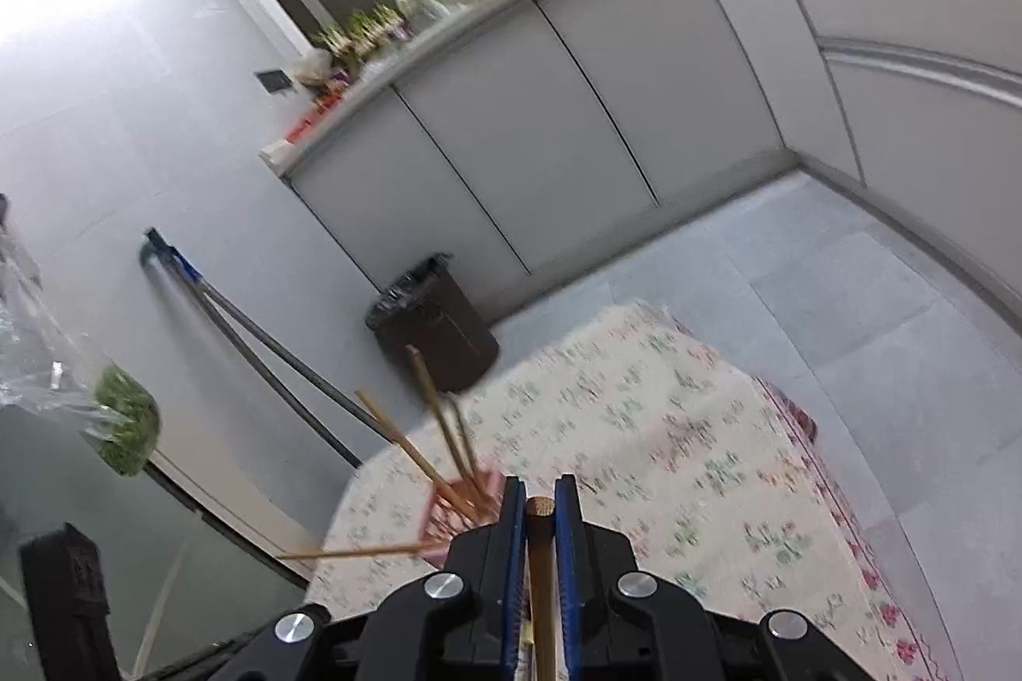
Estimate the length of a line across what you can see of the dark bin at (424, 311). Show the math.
True size ≈ 25.7 cm
Edges: (390, 358), (473, 306)
Apparent size = √((473 - 390)² + (358 - 306)²) = 98 px
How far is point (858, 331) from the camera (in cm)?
68.1
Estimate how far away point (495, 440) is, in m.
0.56
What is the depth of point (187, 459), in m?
0.51
